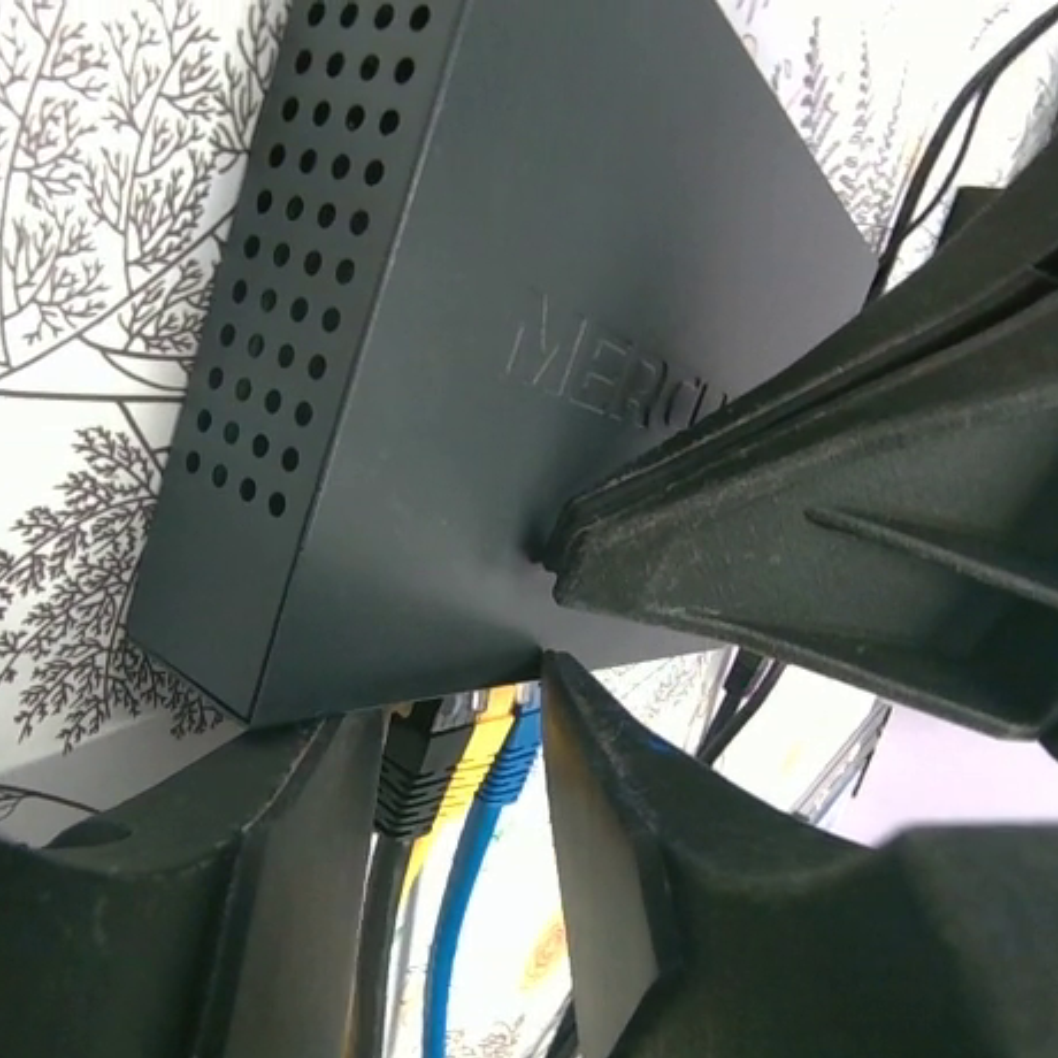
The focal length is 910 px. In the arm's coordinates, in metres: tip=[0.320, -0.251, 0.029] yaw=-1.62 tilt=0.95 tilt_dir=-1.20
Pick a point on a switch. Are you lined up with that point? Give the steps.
Switch: pixel (507, 300)
Spot straight below the gripper: (456, 669)
Gap right in the picture ~ -0.005 m, ignoring height (the point only appears right of the landing spot because of the viewpoint)
Gap up in the picture ~ 0.064 m
Picture right, in the arm's axes = (cos(yaw), sin(yaw)) = (cos(-1.62), sin(-1.62)) = (-0.049, -0.999)
Picture up, in the arm's axes = (-sin(yaw), cos(yaw)) = (0.999, -0.049)
Move = gap right * picture right + gap up * picture up = -0.005 * (-0.049, -0.999) + 0.064 * (0.999, -0.049) = (0.064, 0.002) m
Goal = tip + move = (0.320, -0.251) + (0.064, 0.002) = (0.384, -0.249) m
Distance to move = sqrt(0.064**2 + 0.002**2) = 0.064 m
Lined up (within 0.02 m)? 0.064 >= 0.02, so no
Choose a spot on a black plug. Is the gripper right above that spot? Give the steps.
Black plug: pixel (412, 771)
Spot straight below the gripper: (456, 669)
Gap right in the picture ~ -0.009 m
Gap up in the picture ~ -0.017 m
Picture right, in the arm's axes = (cos(yaw), sin(yaw)) = (cos(-1.62), sin(-1.62)) = (-0.049, -0.999)
Picture up, in the arm's axes = (-sin(yaw), cos(yaw)) = (0.999, -0.049)
Move = gap right * picture right + gap up * picture up = -0.009 * (-0.049, -0.999) + (-0.017) * (0.999, -0.049) = (-0.017, 0.010) m
Goal = tip + move = (0.320, -0.251) + (-0.017, 0.010) = (0.303, -0.241) m
Distance to move = sqrt((-0.017)**2 + 0.010**2) = 0.01972 m
Lined up (within 0.02 m)? 0.01972 < 0.02, so yes
